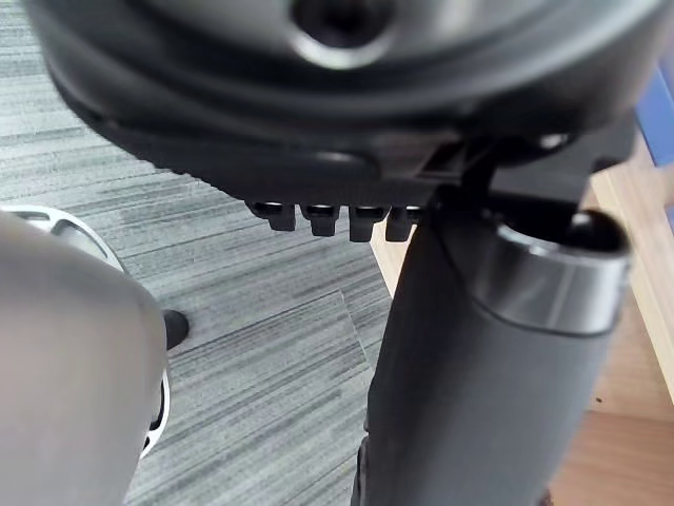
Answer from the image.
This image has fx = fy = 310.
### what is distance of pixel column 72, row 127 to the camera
Roughly 50 centimeters

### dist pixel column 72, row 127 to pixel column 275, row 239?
Roughly 36 centimeters

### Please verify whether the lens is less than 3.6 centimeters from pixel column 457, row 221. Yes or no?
No

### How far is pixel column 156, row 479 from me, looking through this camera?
Roughly 47 centimeters

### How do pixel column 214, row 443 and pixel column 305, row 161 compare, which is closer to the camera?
Pixel column 305, row 161

